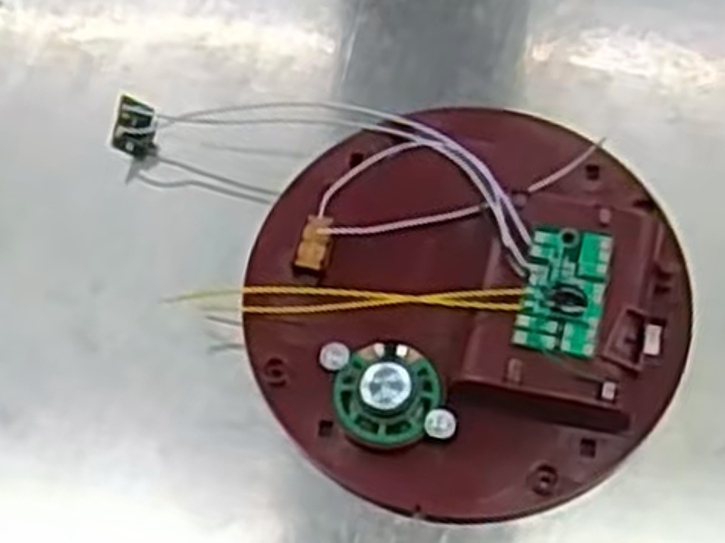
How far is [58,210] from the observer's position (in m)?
0.358

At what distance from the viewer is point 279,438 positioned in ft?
1.052

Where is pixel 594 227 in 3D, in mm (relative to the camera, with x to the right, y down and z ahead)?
(63, -12, 320)

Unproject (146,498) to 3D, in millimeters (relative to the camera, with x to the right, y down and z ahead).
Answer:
(-58, 61, 318)

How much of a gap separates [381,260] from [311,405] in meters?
0.046

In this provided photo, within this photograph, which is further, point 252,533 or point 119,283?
point 119,283

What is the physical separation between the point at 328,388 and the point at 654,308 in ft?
0.301

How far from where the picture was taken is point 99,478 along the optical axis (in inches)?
12.65

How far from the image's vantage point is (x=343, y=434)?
1.037ft

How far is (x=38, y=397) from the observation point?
0.332m

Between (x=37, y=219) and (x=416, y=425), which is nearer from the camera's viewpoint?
(x=416, y=425)

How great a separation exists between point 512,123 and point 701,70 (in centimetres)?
6.2

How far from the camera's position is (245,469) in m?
0.318

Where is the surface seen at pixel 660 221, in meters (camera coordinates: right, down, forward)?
(0.083, -0.014, 0.332)

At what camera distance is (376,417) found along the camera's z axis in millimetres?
311

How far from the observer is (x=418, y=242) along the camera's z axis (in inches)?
13.24

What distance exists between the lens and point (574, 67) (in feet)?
1.207

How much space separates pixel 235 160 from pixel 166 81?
0.110ft

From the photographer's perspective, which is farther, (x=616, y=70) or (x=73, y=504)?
(x=616, y=70)

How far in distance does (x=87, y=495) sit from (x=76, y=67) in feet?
0.463
